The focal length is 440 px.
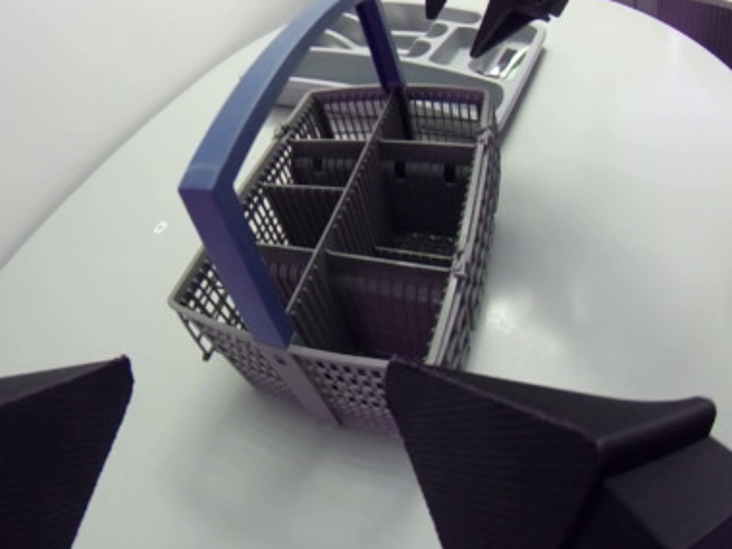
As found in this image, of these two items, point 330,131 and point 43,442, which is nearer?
point 43,442

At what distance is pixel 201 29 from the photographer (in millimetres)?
705

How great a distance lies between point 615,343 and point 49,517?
1.087 feet

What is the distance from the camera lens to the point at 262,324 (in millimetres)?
188

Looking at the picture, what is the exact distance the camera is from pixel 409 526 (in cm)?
23.8

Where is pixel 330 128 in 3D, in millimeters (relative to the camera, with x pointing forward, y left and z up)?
(348, 26, 121)

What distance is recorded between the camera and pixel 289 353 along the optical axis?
20.4cm

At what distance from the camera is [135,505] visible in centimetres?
26.4

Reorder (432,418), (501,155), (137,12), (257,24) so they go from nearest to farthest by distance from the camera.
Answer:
1. (432,418)
2. (501,155)
3. (137,12)
4. (257,24)

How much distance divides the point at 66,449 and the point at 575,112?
1.754 ft

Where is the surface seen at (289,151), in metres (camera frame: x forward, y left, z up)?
(0.320, 0.056, 0.094)

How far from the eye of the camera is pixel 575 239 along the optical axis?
34.3 centimetres

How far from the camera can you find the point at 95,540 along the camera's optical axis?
245 millimetres

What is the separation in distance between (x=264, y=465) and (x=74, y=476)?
0.23 meters

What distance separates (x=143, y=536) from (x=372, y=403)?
0.658ft

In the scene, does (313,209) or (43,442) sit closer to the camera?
(43,442)

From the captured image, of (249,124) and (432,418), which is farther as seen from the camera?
(249,124)

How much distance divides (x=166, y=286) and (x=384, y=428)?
0.26 meters

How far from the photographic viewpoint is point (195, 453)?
0.945ft

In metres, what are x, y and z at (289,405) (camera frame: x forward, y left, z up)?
(0.303, 0.052, -0.095)

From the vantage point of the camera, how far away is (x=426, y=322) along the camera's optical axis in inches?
9.75

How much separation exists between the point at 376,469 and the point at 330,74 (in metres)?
0.50

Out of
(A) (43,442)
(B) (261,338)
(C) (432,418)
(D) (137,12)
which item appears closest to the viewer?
(A) (43,442)
